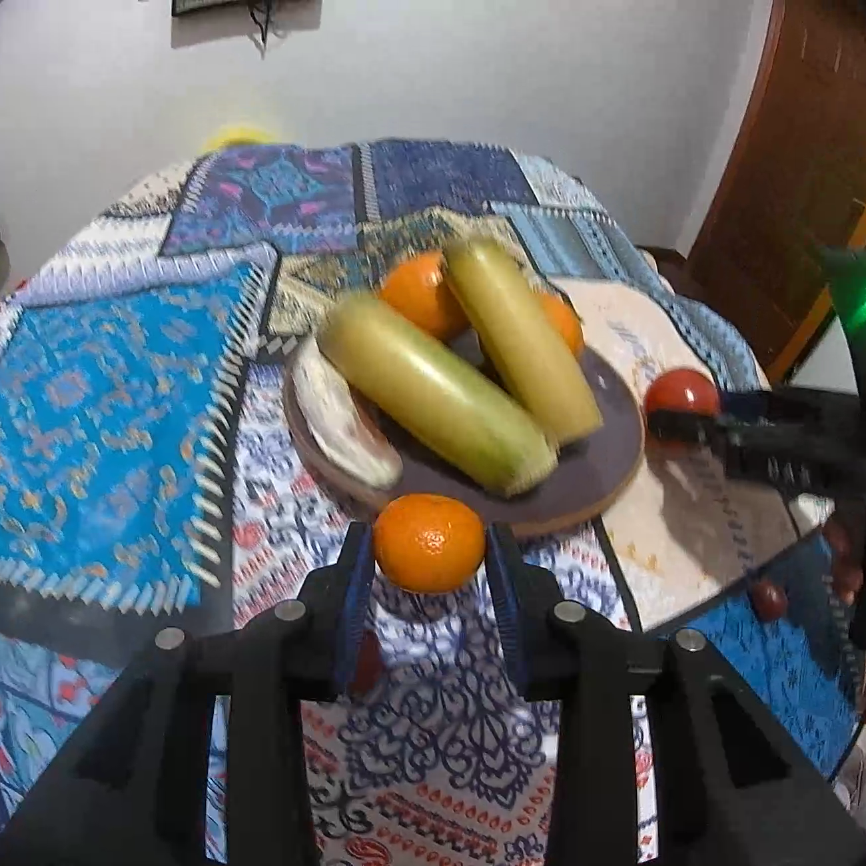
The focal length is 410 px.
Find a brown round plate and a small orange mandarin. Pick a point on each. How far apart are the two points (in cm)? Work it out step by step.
Brown round plate: pixel (595, 467), depth ≈ 18.8 cm
Small orange mandarin: pixel (429, 539), depth ≈ 10.3 cm
Difference in the image plane ≈ 8.0 cm
Depth difference = 18.8 - 10.3 = 8.5 cm
Distance = √(difference in the image plane² + depth difference²) = √(8.0² + 8.5²) = 11.7 cm
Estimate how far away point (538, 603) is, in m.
0.081
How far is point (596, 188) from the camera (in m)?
1.400
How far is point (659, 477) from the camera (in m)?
0.214
